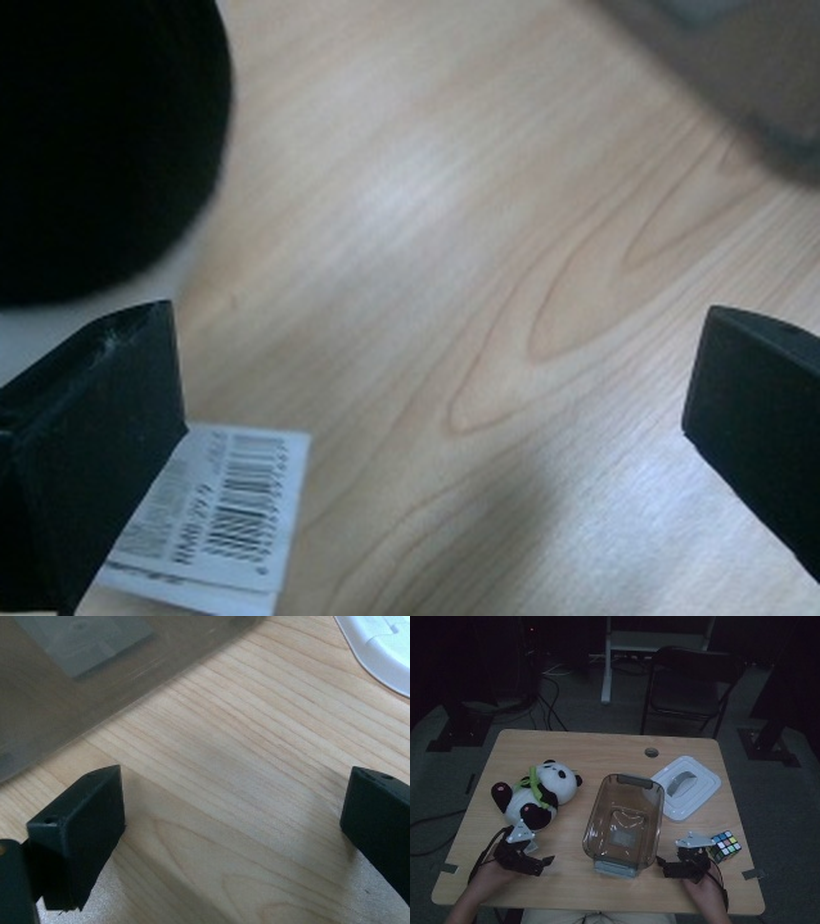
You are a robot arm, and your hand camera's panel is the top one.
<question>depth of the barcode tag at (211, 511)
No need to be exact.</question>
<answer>Approximately 12 cm.</answer>
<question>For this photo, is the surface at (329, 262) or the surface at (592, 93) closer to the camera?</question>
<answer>The surface at (329, 262).</answer>
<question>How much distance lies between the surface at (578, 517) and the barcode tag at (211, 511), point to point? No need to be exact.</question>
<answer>Approximately 8 cm.</answer>
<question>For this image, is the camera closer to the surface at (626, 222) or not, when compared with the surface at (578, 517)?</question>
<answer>No.</answer>
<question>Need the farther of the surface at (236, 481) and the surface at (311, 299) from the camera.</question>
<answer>The surface at (311, 299).</answer>
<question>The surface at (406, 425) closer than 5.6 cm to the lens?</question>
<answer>No.</answer>
